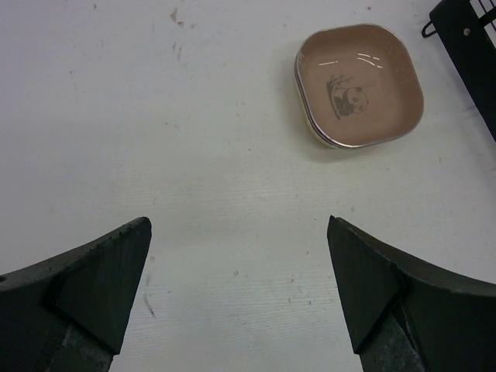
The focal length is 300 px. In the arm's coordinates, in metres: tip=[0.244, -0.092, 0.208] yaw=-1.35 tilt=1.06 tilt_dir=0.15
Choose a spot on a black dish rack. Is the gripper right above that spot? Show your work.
Black dish rack: pixel (463, 23)
Spot straight below the gripper: (219, 247)
Gap right in the picture ≈ 0.289 m
Gap up in the picture ≈ 0.271 m
Picture right, in the arm's axes = (cos(yaw), sin(yaw)) = (cos(-1.35), sin(-1.35)) = (0.219, -0.976)
Picture up, in the arm's axes = (-sin(yaw), cos(yaw)) = (0.976, 0.219)
Move = gap right * picture right + gap up * picture up = 0.289 * (0.219, -0.976) + 0.271 * (0.976, 0.219) = (0.328, -0.223) m
New position = tip + move = (0.244, -0.092) + (0.328, -0.223) = (0.572, -0.315) m
Length of the move = sqrt(0.328^2 + (-0.223)^2) = 0.397 m
Lined up (within 0.02 m)? 0.397 >= 0.02, so no
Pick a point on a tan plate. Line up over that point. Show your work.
Tan plate: pixel (359, 85)
Spot straight below the gripper: (219, 247)
Gap right in the picture ≈ 0.172 m
Gap up in the picture ≈ 0.204 m
Picture right, in the arm's axes = (cos(yaw), sin(yaw)) = (cos(-1.35), sin(-1.35)) = (0.219, -0.976)
Picture up, in the arm's axes = (-sin(yaw), cos(yaw)) = (0.976, 0.219)
Move = gap right * picture right + gap up * picture up = 0.172 * (0.219, -0.976) + 0.204 * (0.976, 0.219) = (0.237, -0.123) m
New position = tip + move = (0.244, -0.092) + (0.237, -0.123) = (0.481, -0.215) m
Length of the move = sqrt(0.237^2 + (-0.123)^2) = 0.267 m
Lined up before the move (within 0.02 m)? 0.267 >= 0.02, so no
